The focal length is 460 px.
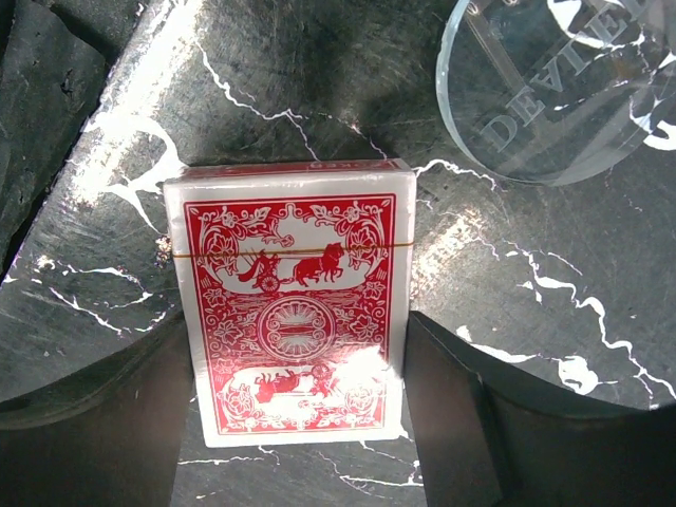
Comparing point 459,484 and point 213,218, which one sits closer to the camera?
point 459,484

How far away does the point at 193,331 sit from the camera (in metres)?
0.125

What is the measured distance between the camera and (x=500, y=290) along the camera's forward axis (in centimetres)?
15.6

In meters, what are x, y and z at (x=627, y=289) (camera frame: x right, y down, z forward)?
(0.098, 0.012, 0.161)

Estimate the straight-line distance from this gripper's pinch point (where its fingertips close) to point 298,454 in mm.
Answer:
67

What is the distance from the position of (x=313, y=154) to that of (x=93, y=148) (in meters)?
0.062

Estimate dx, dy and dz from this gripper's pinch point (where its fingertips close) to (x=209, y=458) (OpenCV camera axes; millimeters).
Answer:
(-32, 61, 27)

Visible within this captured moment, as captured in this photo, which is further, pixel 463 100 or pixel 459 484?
pixel 463 100

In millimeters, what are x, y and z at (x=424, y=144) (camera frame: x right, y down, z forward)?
(24, -31, 133)

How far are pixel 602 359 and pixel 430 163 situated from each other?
0.102 m

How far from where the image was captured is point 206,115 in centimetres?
12.4

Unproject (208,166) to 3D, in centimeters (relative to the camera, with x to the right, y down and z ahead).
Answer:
(-3.7, -2.5, 12.9)

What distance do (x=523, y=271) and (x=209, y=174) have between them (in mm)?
104

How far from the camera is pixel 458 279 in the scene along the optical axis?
0.501ft

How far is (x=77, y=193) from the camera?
5.07 inches

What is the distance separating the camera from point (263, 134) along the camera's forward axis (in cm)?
12.8

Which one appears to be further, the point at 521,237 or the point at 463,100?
the point at 521,237

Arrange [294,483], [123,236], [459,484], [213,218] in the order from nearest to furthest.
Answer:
[459,484], [213,218], [123,236], [294,483]

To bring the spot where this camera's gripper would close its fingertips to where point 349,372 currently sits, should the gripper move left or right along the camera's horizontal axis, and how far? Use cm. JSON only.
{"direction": "right", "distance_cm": 2.1}

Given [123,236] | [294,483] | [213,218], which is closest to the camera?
[213,218]

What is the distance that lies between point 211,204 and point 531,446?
0.273 feet

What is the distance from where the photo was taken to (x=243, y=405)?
0.134 metres

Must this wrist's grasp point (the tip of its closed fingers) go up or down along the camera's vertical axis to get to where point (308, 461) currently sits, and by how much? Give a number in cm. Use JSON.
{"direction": "down", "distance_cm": 6.3}

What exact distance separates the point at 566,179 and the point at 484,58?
4.4 cm

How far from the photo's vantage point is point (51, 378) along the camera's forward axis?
15.3cm

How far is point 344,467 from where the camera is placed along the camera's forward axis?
18.3 centimetres

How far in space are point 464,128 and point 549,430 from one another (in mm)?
89
